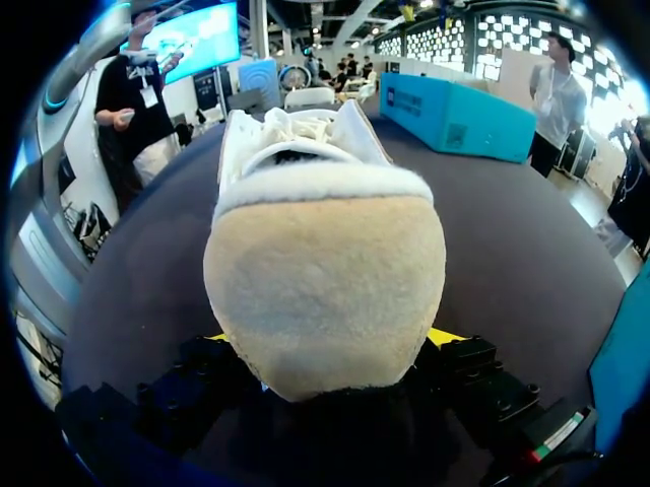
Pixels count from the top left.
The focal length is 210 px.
**Judging from the image, how far is point 217,334 from point 479,130? Answer in inches. Digits only.**
19.4

**What distance is point 479,92 from the camera at? Answer in inches. Digits only.**
9.4

**depth from camera for point 217,334
Answer in inches. Digits only.**
5.0

**Can you tell how far point 197,315 is from the camera? Answer in inches. Digits only.**
5.4

**Could you figure out which of point 479,130 and point 262,98 is farther away?**
point 262,98

**closer to camera: point 192,212 or point 412,334?**
point 412,334

